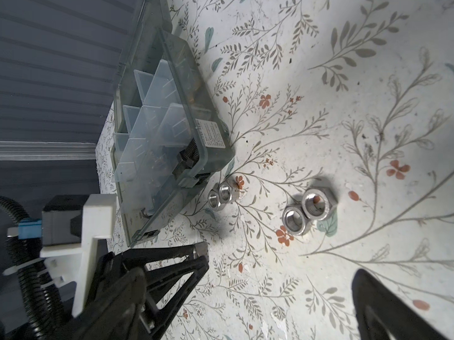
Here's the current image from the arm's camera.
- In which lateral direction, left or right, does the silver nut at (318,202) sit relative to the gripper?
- Right.
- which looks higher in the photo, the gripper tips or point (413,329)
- The gripper tips.
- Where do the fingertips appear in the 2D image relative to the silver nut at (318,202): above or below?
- Below.
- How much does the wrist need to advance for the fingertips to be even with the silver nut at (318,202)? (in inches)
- Approximately 3.2 in.
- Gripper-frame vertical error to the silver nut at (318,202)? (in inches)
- 0.8 in down.
